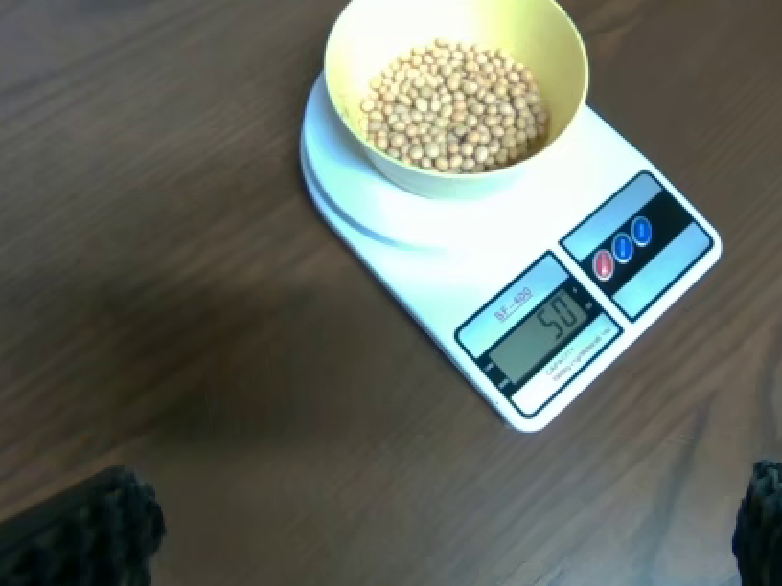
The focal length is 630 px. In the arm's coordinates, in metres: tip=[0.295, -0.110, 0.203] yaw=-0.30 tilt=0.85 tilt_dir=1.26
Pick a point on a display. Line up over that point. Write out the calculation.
Display: at (552, 324)
Spot straight below the gripper: (442, 533)
Error right in the picture ≈ 0.052 m
Error up in the picture ≈ 0.096 m
Picture right, in the arm's axes = (cos(yaw), sin(yaw)) = (cos(-0.30), sin(-0.30)) = (0.955, -0.296)
Picture up, in the arm's axes = (-sin(yaw), cos(yaw)) = (0.296, 0.955)
Move = error right · picture right + error up · picture up = 0.052 · (0.955, -0.296) + 0.096 · (0.296, 0.955) = (0.078, 0.076) m
Target = tip + move = (0.295, -0.110) + (0.078, 0.076) = (0.373, -0.034) m
Length of the move = √(0.078² + 0.076²) = 0.109 m
Already lined up (within 0.02 m)? 0.109 ≥ 0.02, so no
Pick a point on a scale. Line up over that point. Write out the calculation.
Scale: at (535, 272)
Spot straight below the gripper: (442, 533)
Error right in the picture ≈ 0.044 m
Error up in the picture ≈ 0.121 m
Picture right, in the arm's axes = (cos(yaw), sin(yaw)) = (cos(-0.30), sin(-0.30)) = (0.955, -0.296)
Picture up, in the arm's axes = (-sin(yaw), cos(yaw)) = (0.296, 0.955)
Move = error right · picture right + error up · picture up = 0.044 · (0.955, -0.296) + 0.121 · (0.296, 0.955) = (0.078, 0.103) m
Target = tip + move = (0.295, -0.110) + (0.078, 0.103) = (0.373, -0.007) m
Length of the move = √(0.078² + 0.103²) = 0.129 m
Already lined up (within 0.02 m)? 0.129 ≥ 0.02, so no
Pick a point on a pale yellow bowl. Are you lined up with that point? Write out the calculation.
Pale yellow bowl: at (468, 2)
Spot straight below the gripper: (442, 533)
Error right in the picture ≈ 0.007 m
Error up in the picture ≈ 0.247 m
Picture right, in the arm's axes = (cos(yaw), sin(yaw)) = (cos(-0.30), sin(-0.30)) = (0.955, -0.296)
Picture up, in the arm's axes = (-sin(yaw), cos(yaw)) = (0.296, 0.955)
Move = error right · picture right + error up · picture up = 0.007 · (0.955, -0.296) + 0.247 · (0.296, 0.955) = (0.080, 0.234) m
Target = tip + move = (0.295, -0.110) + (0.080, 0.234) = (0.375, 0.124) m
Length of the move = √(0.080² + 0.234²) = 0.247 m
Lined up (within 0.02 m)? 0.247 ≥ 0.02, so no
